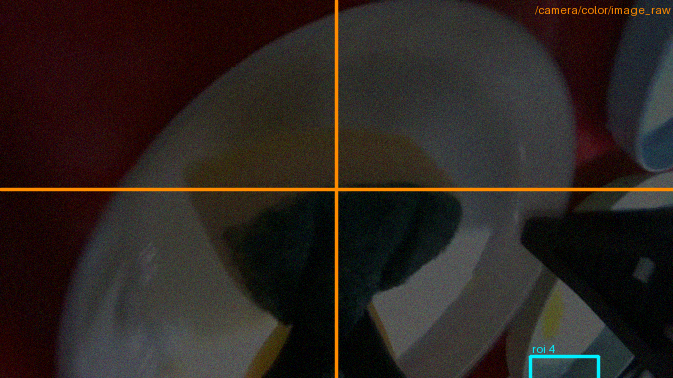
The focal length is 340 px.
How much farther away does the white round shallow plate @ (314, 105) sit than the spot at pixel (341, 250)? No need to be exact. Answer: 23 millimeters.
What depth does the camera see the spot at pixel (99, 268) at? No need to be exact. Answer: 85 millimeters.
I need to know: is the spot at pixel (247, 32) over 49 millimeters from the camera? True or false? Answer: True.
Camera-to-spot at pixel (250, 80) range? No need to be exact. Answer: 82 millimeters.
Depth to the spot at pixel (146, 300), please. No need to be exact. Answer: 97 millimeters.
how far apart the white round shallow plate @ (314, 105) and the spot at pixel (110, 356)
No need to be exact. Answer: 92 millimeters.
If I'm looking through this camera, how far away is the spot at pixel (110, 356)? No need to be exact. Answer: 97 millimeters.
